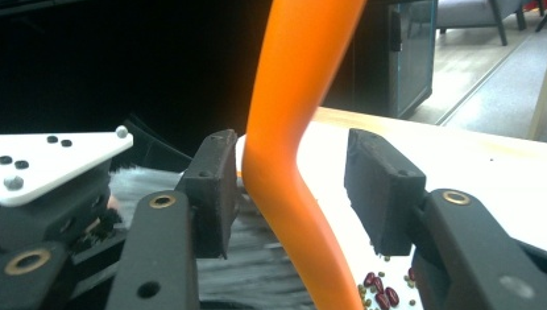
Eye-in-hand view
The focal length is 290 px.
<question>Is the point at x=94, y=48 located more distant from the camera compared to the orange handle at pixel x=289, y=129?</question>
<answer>Yes.</answer>
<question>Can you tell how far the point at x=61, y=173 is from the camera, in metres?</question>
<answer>0.117</answer>
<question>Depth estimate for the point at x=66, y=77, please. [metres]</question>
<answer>0.908</answer>
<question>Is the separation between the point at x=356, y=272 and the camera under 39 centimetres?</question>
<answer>Yes.</answer>
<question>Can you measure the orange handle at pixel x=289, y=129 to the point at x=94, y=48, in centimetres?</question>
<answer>108.7</answer>
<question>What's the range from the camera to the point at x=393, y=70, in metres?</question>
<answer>1.514</answer>
